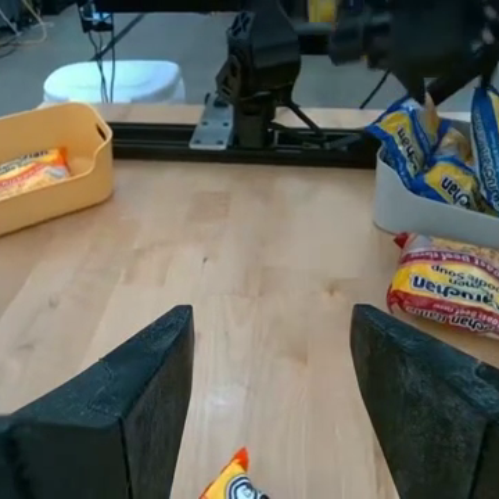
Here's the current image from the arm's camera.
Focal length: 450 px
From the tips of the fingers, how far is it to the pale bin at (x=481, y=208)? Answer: around 397 millimeters
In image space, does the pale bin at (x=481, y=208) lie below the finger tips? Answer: no
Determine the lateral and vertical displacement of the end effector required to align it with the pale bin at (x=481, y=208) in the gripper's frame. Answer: 226 millimeters right / 50 millimeters down
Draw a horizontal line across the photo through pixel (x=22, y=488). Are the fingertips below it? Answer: no
